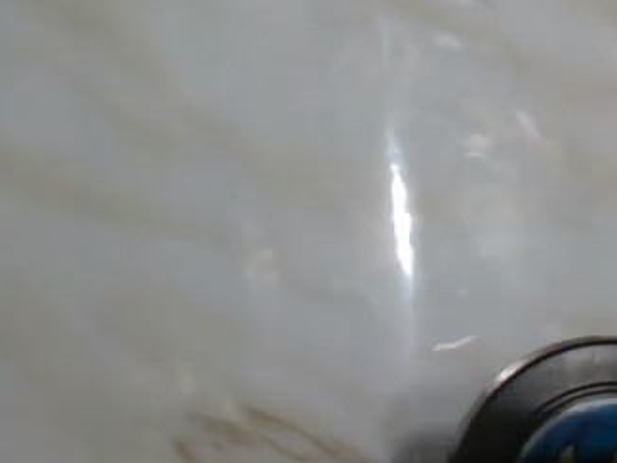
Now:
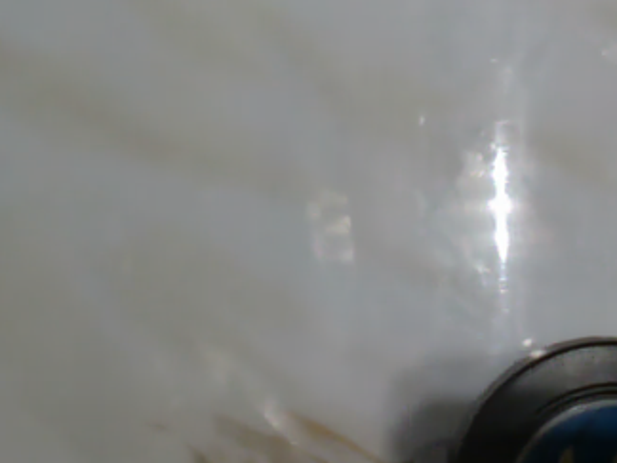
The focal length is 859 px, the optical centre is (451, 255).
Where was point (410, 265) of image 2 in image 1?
[325, 291]
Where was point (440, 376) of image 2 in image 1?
[353, 371]
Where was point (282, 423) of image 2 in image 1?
[240, 416]
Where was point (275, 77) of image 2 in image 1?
[216, 159]
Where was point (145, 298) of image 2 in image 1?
[130, 329]
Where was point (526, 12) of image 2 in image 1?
[399, 100]
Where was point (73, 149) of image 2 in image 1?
[68, 223]
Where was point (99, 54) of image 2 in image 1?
[83, 150]
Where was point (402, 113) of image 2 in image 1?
[313, 180]
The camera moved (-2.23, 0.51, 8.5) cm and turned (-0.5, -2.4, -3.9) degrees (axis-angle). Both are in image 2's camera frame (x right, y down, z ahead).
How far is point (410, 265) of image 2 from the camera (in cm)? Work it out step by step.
In image 1: (325, 291)
Lens distortion: small
Corrected for the turn = (325, 291) rotated by (0.5, 2.4, 3.9) degrees = (360, 276)
Shift in x = 360 - 410 = -50 px
Pixels from centre = 360 - 451 = -91 px
Depth = (focal length * move right - pixels from centre * move ahead) / shift = (859 * (-2.23) - (-91) * 8.5) / (-50) = (-1915.57 - (-773.5)) / (-50) = -1142.07 / (-50) = 22.8 cm
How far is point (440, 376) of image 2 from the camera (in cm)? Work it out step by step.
In image 1: (353, 371)
Lens distortion: small
Corrected for the turn = (353, 371) rotated by (0.5, 2.4, 3.9) degrees = (382, 357)
Shift in x = 382 - 440 = -58 px
Pixels from centre = 382 - 451 = -69 px
Depth = (focal length * move right - pixels from centre * move ahead) / shift = (859 * (-2.23) - (-69) * 8.5) / (-58) = (-1915.57 - (-586.5)) / (-58) = -1329.07 / (-58) = 22.9 cm
